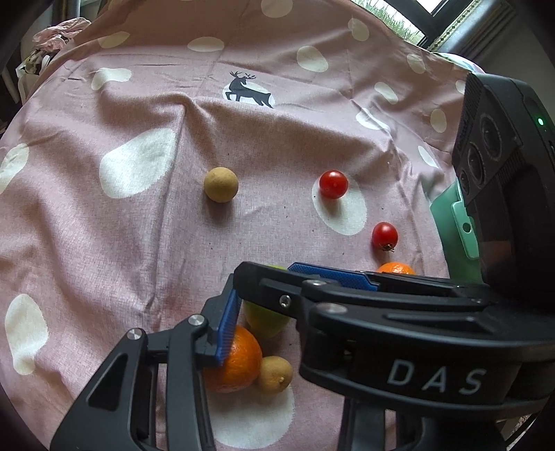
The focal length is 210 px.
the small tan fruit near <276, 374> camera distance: 10.1 cm
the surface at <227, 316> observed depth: 8.2 cm
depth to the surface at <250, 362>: 8.6 cm
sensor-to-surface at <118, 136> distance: 13.6 cm
